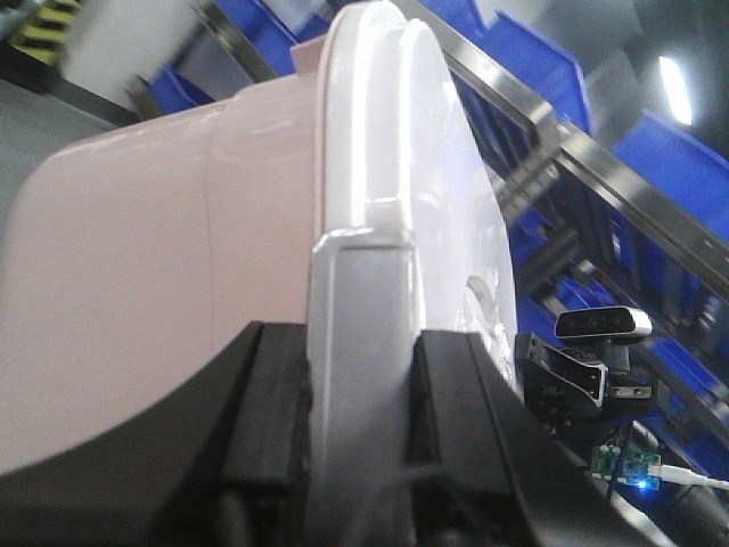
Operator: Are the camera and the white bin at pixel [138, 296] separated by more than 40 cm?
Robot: no
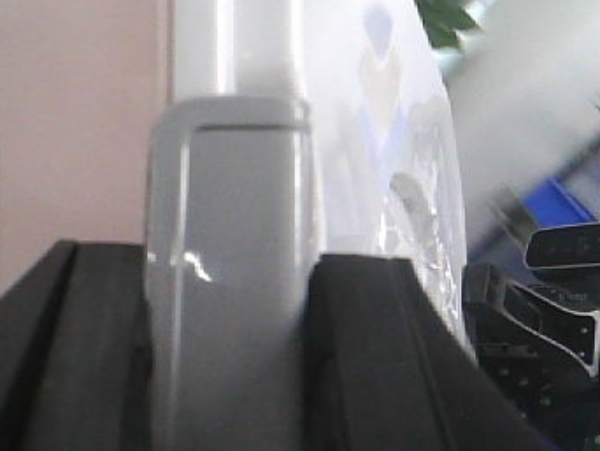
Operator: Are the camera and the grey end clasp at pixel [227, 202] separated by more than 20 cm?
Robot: no
